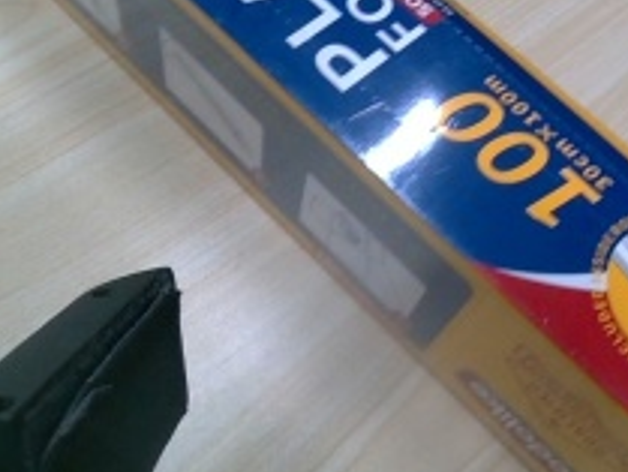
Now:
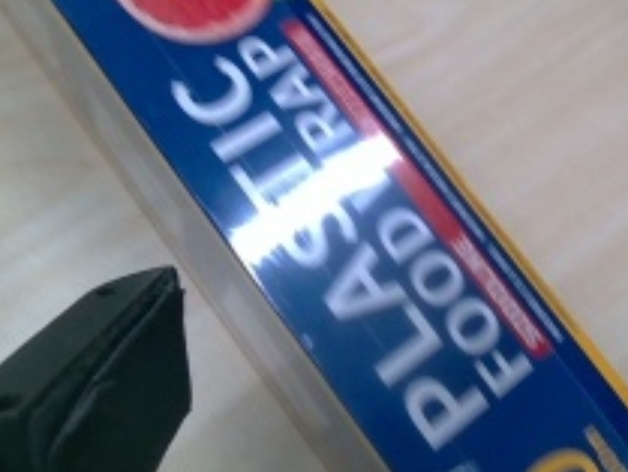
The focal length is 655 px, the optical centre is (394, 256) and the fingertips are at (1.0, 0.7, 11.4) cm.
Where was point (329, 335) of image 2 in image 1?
[240, 15]
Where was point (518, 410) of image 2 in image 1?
[417, 62]
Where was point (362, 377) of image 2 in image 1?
[272, 44]
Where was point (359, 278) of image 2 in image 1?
out of view
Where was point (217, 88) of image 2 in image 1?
out of view
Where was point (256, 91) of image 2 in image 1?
out of view
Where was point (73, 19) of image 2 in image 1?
out of view
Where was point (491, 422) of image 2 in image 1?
[391, 66]
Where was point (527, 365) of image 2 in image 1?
[422, 30]
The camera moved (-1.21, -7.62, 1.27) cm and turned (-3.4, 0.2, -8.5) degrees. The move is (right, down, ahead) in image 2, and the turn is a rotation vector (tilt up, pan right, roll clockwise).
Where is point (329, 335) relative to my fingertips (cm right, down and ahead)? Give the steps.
Same point in image 1: (240, 15)
Lens distortion: small
With the camera's turn undone = (240, 15) rotated by (3.4, -0.2, 8.5) degrees = (275, -51)
Disparity in y = -51 − 335 = -386 px
Pixels from centre = -51 − 256 = -307 px
Depth = (focal length × move down − pixels from centre × move ahead) ÷ disparity = (655 × (-7.62) − (-307) × 1.27) ÷ (-386) = (-4991.1 − (-389.89)) ÷ (-386) = -4601.21 ÷ (-386) = 11.9 cm
Right of the camera = (x − centre x) × depth ÷ focal length = (329 − 394) × 11.9 ÷ 655 = -1.2 cm
Down from the camera = (y − centre y) × depth ÷ focal length = (335 − 256) × 11.9 ÷ 655 = 1.4 cm
From the fingertips = (right, down, depth) − fingertips = (-1.2, 1.4, 11.9) − (1.0, 0.7, 11.4) = (-2.2, 0.7, 0.5) cm
If I closed now, would that point be between the fingertips? maybe
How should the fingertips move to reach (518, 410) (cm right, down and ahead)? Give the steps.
Same point in image 1: (417, 62)
Lens distortion: small
With the camera's turn undone = (417, 62) rotated by (3.4, -0.2, 8.5) degrees = (447, 25)
Disparity in y = 25 − 410 = -385 px
Pixels from centre = 25 − 256 = -231 px
Depth = (focal length × move down − pixels from centre × move ahead) ÷ disparity = (655 × (-7.62) − (-231) × 1.27) ÷ (-385) = (-4991.1 − (-293.37)) ÷ (-385) = -4697.73 ÷ (-385) = 12.2 cm
Right of the camera = (x − centre x) × depth ÷ focal length = (518 − 394) × 12.2 ÷ 655 = 2.3 cm
Down from the camera = (y − centre y) × depth ÷ focal length = (410 − 256) × 12.2 ÷ 655 = 2.9 cm
From the fingertips = (right, down, depth) − fingertips = (2.3, 2.9, 12.2) − (1.0, 0.7, 11.4) = (1.3, 2.2, 0.8) cm
If I closed now, would that point be between the fingertips? no
